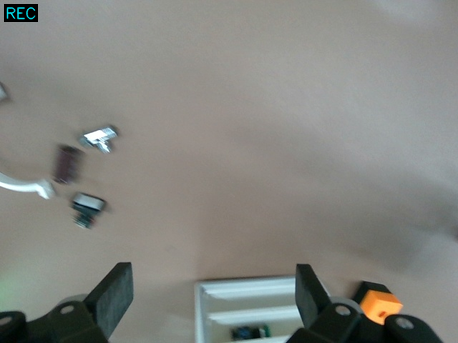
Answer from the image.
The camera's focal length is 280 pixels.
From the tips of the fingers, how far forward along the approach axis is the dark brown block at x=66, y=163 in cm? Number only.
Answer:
30.6
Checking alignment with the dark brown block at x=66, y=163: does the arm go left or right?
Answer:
left
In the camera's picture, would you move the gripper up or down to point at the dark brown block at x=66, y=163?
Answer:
up
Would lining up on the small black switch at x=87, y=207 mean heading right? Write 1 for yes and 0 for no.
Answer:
0
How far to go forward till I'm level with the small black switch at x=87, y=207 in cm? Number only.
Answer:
32.8
